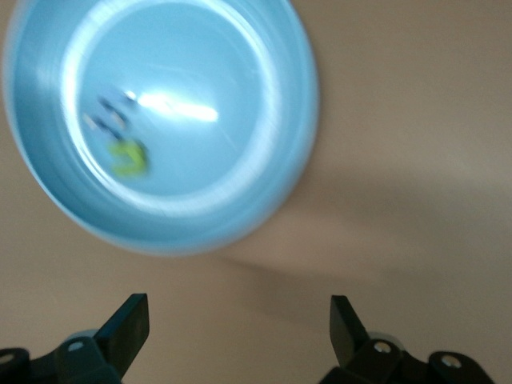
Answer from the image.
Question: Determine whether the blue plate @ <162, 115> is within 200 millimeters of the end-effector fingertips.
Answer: Yep.

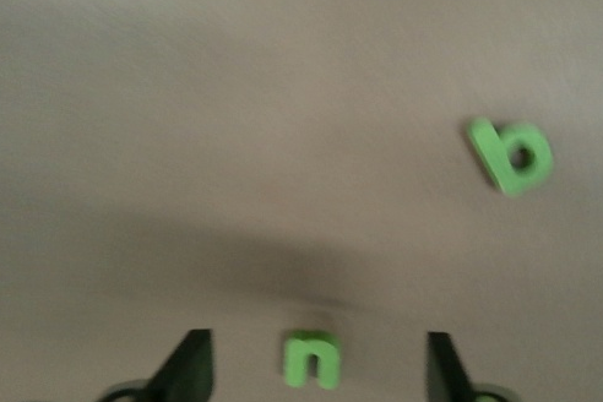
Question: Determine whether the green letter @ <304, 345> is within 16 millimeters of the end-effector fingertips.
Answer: Nope.

